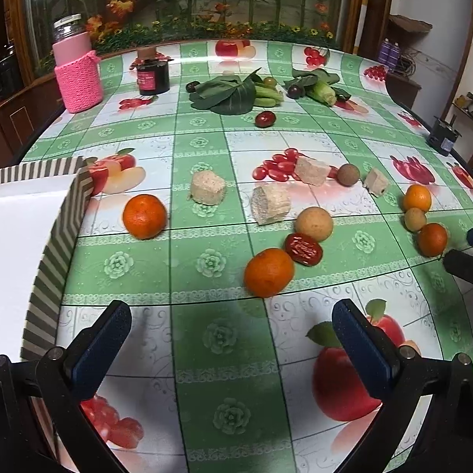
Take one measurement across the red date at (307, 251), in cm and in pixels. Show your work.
Physical size ≈ 2.9 cm
Edges: (284, 240), (321, 259)
Size in pixels = √((321 - 284)² + (259 - 240)²) = 42 px
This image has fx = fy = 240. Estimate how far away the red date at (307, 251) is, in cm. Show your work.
Distance = focal length · physical size / size in pixels = 240 · 2.9 / 42 = 16.6 cm
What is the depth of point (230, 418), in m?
0.100
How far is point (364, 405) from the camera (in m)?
0.099
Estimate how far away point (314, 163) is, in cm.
20.5
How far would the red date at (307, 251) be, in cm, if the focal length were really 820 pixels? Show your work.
Distance = focal length · physical size / size in pixels = 820 · 2.9 / 42 = 56.6 cm
